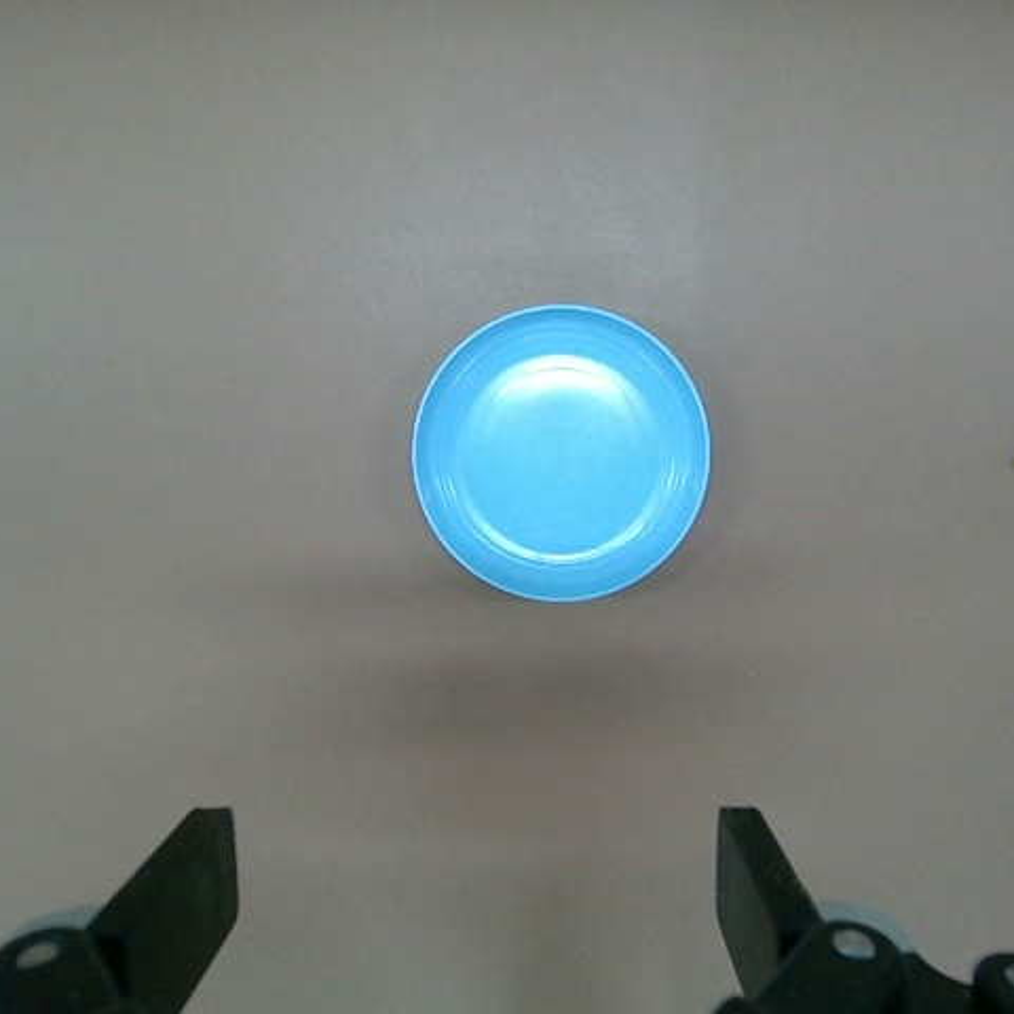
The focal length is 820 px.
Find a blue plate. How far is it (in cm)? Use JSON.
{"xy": [562, 442], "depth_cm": 56.0}
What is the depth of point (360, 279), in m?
0.549
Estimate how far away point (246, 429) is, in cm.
56.5
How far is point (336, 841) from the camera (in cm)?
61.2
